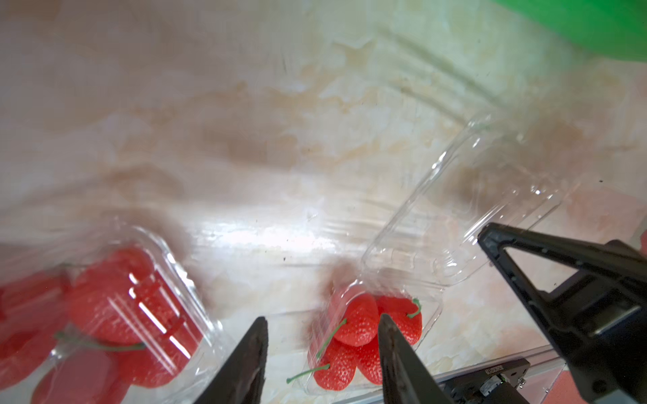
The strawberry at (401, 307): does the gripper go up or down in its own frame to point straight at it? down
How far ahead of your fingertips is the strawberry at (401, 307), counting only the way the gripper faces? 6.2 cm
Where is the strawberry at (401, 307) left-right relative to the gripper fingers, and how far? right 6.5 cm
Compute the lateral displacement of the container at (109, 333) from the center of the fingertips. left 9.1 cm
